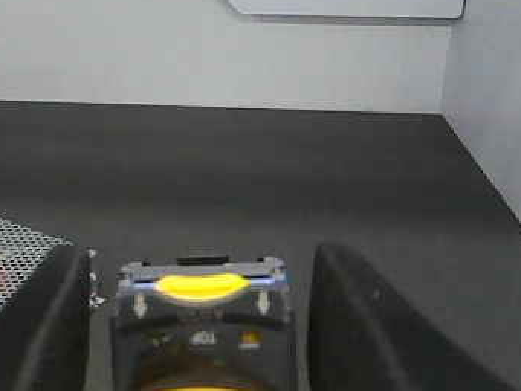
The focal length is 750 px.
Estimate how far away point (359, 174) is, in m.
0.791
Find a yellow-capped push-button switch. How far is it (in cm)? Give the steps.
Pixel: (196, 289)
Edge pixels: (158, 290), (245, 287)
Size in the image = √((245 − 158)² + (290 − 287)²) = 87 px
True size ≈ 1.3 cm
Distance from the camera = focal length × true size / size in the image = 750 × 1.3 / 87 = 11.2 cm
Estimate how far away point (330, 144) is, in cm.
86.7
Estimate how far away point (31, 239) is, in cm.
58.5
